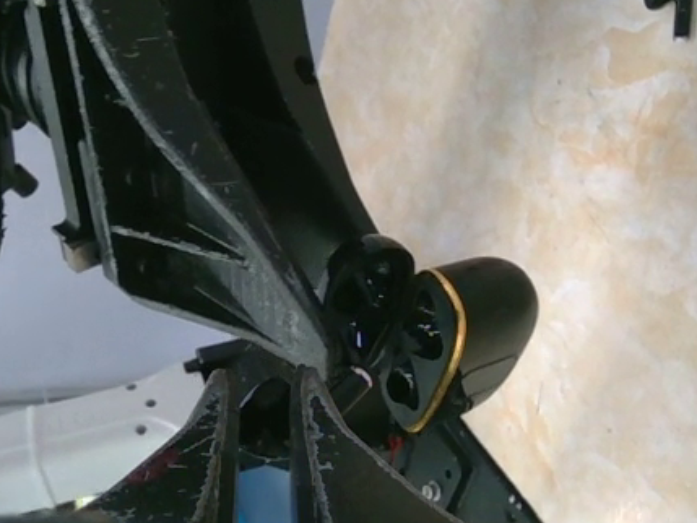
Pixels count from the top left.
**What's the distance to point (x=532, y=491) from the camera position?
A) 0.833 meters B) 0.413 meters C) 0.205 meters**
B

**Give me the range from the camera to point (x=194, y=221).
A) 0.359 meters B) 0.197 meters**
B

**Report the depth value at point (x=499, y=203).
A) 0.058 meters B) 0.222 meters C) 0.436 meters D) 0.113 meters**
C

**Point (x=28, y=207) — depth?
A) 0.334 meters B) 0.651 meters**
B

**Can you tell if point (x=345, y=296) is closer to the camera than point (x=588, y=249)?
A) No B) Yes**
B

